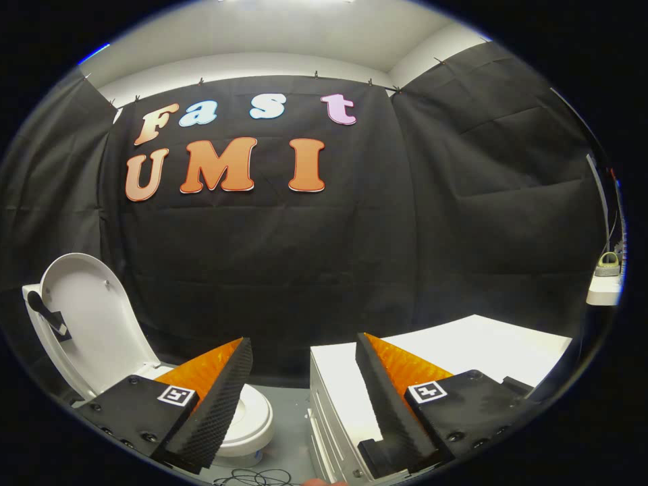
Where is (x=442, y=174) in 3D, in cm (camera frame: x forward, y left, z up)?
(98.0, -64.0, 41.7)

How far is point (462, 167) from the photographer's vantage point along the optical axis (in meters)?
0.863

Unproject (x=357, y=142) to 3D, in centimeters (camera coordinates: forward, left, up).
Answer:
(116.3, -21.2, 69.2)

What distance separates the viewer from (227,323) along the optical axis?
109.1 cm

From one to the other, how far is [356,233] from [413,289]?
0.523 meters

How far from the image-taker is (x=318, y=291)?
115.0 centimetres

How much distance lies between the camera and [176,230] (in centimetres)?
103.1

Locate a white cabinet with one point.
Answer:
[474, 345]

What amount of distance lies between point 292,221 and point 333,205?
9.39 inches

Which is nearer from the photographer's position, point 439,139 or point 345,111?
point 439,139

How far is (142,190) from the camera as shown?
98.2cm

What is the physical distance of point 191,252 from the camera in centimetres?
104.8

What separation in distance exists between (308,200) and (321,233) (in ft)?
0.687

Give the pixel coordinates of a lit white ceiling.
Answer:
(285, 34)

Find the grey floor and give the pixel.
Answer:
[293,418]

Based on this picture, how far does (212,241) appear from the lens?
106.4cm

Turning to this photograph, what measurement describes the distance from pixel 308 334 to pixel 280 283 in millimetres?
390

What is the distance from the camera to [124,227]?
97.3 cm
